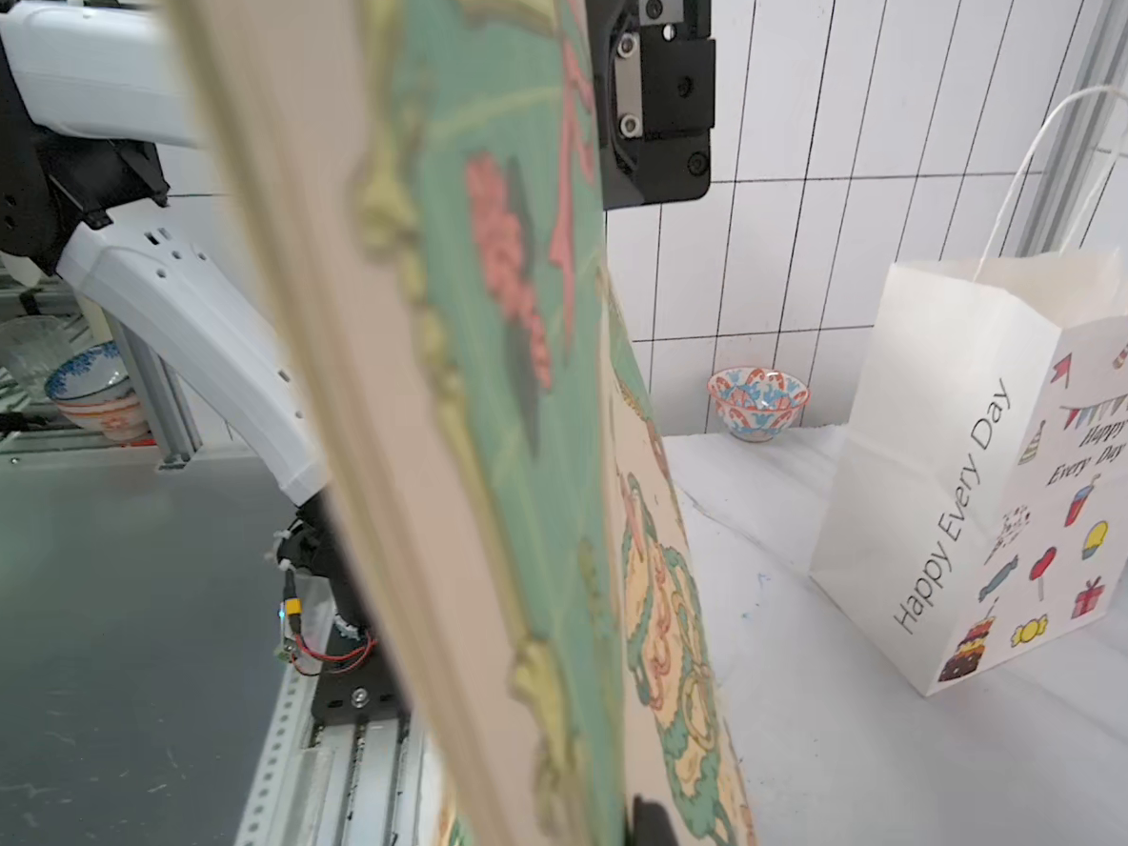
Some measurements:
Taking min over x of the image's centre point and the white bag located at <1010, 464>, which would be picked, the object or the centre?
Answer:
The centre.
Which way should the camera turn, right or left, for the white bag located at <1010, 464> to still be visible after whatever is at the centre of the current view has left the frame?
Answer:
Right.
